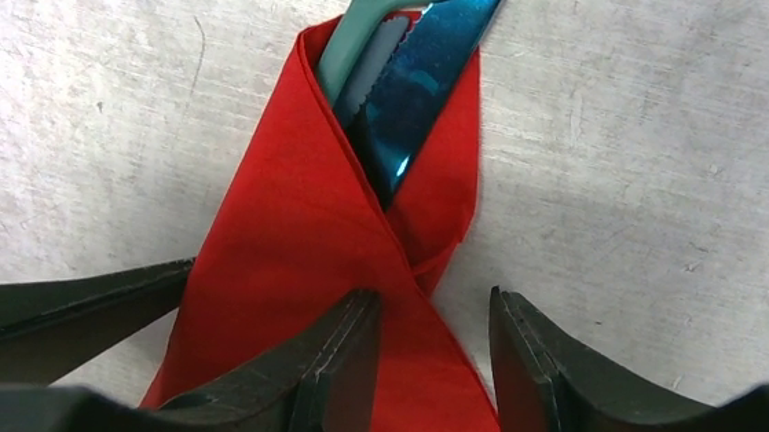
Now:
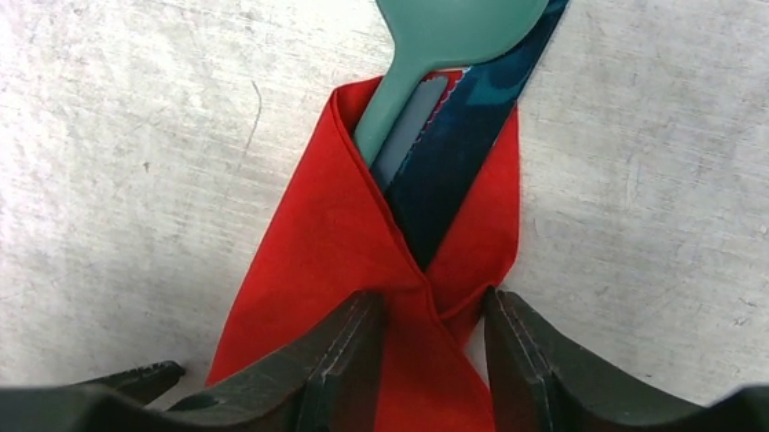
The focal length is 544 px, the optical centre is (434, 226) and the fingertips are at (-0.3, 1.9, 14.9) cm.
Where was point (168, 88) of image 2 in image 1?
[115, 26]
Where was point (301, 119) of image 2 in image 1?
[244, 55]
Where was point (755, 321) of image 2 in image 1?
[707, 267]
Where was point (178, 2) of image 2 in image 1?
out of view
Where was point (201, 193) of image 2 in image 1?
[153, 133]
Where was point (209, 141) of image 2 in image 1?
[157, 79]
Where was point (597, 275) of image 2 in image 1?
[543, 218]
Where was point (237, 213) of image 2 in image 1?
[188, 154]
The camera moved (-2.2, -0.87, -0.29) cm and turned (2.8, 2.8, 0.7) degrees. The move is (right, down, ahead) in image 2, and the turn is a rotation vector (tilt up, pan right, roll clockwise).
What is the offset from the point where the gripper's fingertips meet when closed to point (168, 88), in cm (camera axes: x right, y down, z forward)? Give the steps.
Match in image 1: (115, 26)
Lens distortion: small
Without the rotation = (115, 26) rotated by (-2.8, -2.8, -0.7) degrees = (82, 54)
Disparity in x = 82 − 168 = -86 px
Pixels from centre = 82 − 434 = -352 px
Depth = (focal length × move right − pixels from centre × move ahead) ÷ disparity = (544 × (-2.2) − (-352) × (-0.29)) ÷ (-86) = (-1196.8 − 102.08) ÷ (-86) = -1298.88 ÷ (-86) = 15.1 cm
Right of the camera = (x − centre x) × depth ÷ focal length = (168 − 434) × 15.1 ÷ 544 = -7.4 cm
Down from the camera = (y − centre y) × depth ÷ focal length = (88 − 226) × 15.1 ÷ 544 = -3.8 cm
From the fingertips = (right, down, depth) − fingertips = (-7.4, -3.8, 15.1) − (-0.3, 1.9, 14.9) = (-7.1, -5.7, 0.2) cm
Between the fingers? no
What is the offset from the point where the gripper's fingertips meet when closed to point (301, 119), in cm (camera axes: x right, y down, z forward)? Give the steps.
Match in image 1: (244, 55)
Lens distortion: small
Without the rotation = (244, 55) rotated by (-2.8, -2.8, -0.7) degrees = (215, 83)
Disparity in x = 215 − 301 = -86 px
Pixels from centre = 215 − 434 = -219 px
Depth = (focal length × move right − pixels from centre × move ahead) ÷ disparity = (544 × (-2.2) − (-219) × (-0.29)) ÷ (-86) = (-1196.8 − 63.51) ÷ (-86) = -1260.31 ÷ (-86) = 14.7 cm
Right of the camera = (x − centre x) × depth ÷ focal length = (301 − 434) × 14.7 ÷ 544 = -3.6 cm
Down from the camera = (y − centre y) × depth ÷ focal length = (119 − 226) × 14.7 ÷ 544 = -2.9 cm
From the fingertips = (right, down, depth) − fingertips = (-3.6, -2.9, 14.7) − (-0.3, 1.9, 14.9) = (-3.3, -4.8, -0.2) cm
Between the fingers? no
